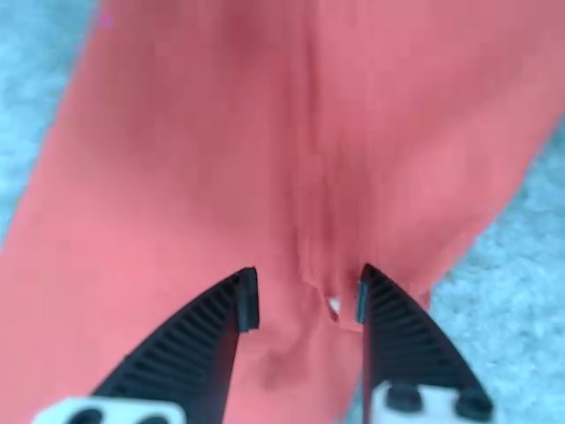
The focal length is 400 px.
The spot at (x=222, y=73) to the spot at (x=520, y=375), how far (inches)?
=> I'd say 6.7in.
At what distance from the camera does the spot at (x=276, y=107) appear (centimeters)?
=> Its depth is about 12.7cm.
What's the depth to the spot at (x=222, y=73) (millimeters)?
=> It's roughly 126mm from the lens.
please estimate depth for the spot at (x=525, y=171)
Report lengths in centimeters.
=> About 13.5cm.
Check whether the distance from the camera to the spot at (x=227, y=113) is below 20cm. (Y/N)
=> Y
